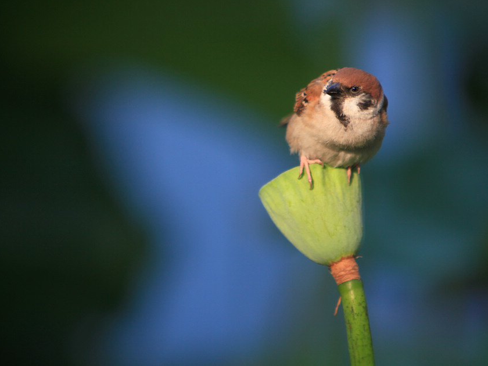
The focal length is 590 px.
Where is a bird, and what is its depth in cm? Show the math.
Pixel: (338, 121)
Opposite edges: (298, 176), (375, 76)
Size in the image = √((375 − 298)² + (176 − 76)²) = 126 px
Actual size ≈ 10.8 cm
Depth = focal length × actual size / size in the image = 590 × 10.8 / 126 = 50.6 cm
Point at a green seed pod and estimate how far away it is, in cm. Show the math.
Pixel: (318, 212)
Opposite edges: (273, 179), (359, 244)
Size in the image = √((359 − 273)² + (244 − 179)²) = 108 px
Actual size ≈ 6.9 cm
Depth = focal length × actual size / size in the image = 590 × 6.9 / 108 = 37.7 cm
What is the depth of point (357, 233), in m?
0.38
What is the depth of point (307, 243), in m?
0.37
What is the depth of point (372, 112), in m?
0.51
